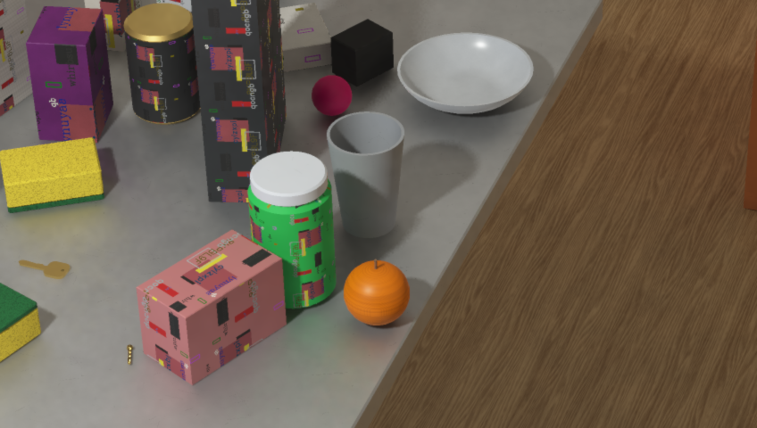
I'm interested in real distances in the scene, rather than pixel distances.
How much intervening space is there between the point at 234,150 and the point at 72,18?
0.245m

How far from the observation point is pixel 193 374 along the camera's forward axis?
2.125 meters

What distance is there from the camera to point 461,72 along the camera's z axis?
2.533m

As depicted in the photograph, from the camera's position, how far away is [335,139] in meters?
2.282

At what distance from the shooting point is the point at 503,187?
2.404 metres

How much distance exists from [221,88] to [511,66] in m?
0.383

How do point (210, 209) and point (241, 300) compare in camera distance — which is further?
point (210, 209)

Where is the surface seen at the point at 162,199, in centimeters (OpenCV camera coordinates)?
(-21.9, -1.5, 236.7)

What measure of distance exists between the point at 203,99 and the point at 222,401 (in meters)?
0.332

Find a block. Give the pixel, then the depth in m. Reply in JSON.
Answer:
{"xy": [361, 52], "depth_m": 2.502}

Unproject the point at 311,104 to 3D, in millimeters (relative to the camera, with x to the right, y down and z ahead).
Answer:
(-71, -117, 2498)

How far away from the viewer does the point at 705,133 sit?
3.538 m

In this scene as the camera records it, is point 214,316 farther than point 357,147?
No

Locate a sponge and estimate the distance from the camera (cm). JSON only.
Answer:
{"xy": [52, 175], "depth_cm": 234.3}

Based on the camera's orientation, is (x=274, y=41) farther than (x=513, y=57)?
No

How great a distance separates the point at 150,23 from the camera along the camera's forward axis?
2.430 metres

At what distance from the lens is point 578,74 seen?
367.9 centimetres

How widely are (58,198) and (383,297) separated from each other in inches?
15.46

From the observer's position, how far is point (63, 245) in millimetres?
2308
